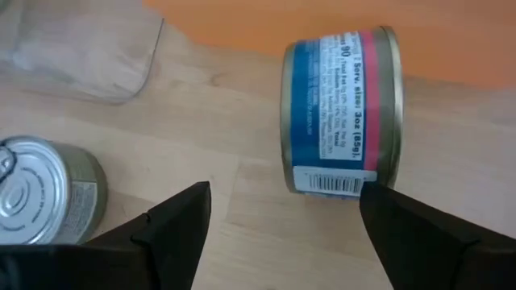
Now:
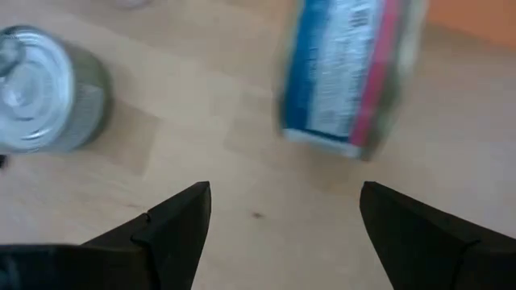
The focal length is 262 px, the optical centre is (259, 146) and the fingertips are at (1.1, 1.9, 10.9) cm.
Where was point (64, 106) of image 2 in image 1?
[57, 209]
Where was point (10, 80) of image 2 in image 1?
[1, 190]
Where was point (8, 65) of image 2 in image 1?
[1, 176]
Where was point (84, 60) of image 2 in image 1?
[76, 158]
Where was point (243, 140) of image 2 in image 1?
[247, 212]
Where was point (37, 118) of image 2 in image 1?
[28, 226]
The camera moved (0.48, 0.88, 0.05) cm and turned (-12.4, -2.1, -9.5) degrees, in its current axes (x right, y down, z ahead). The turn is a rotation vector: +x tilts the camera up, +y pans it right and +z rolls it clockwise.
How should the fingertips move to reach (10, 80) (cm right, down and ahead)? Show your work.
Same point in image 1: (1, 190)
Lens distortion: small, but the point shifts too little to triangulate reliably
Depth by eye ≈ 17.8 cm
Right of the camera ≈ -17.1 cm
Down from the camera ≈ -4.6 cm
Offset = (right, down, depth) - fingertips = (-17.1, -4.6, 17.8) - (1.1, 1.9, 10.9) = (-18.2, -6.5, 6.9) cm
Between the fingers? no
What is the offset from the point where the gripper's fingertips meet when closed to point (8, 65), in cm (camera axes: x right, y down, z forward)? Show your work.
Same point in image 1: (1, 176)
Lens distortion: small, but the point shifts too little to triangulate reliably
Depth by eye ≈ 17.8 cm
Right of the camera ≈ -17.2 cm
Down from the camera ≈ -5.6 cm
Offset = (right, down, depth) - fingertips = (-17.2, -5.6, 17.8) - (1.1, 1.9, 10.9) = (-18.3, -7.5, 6.9) cm
Between the fingers? no
